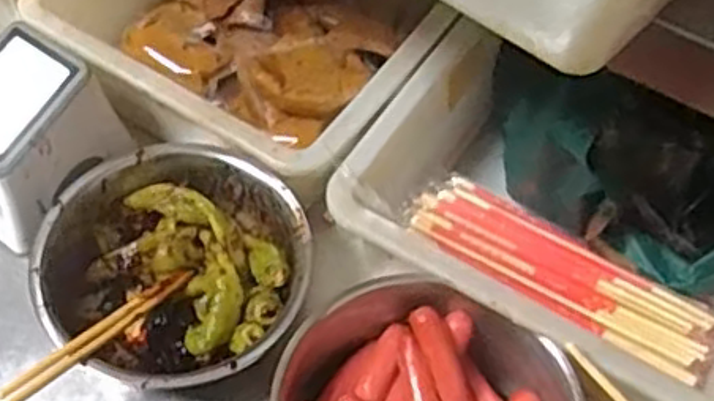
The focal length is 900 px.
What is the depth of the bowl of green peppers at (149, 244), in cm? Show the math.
Edge pixels: (29, 266), (311, 266)
Actual size ≈ 19.6 cm
Size in the image = 311 − 29 = 282 px
Depth = focal length × actual size / size in the image = 900 × 19.6 / 282 = 62.6 cm
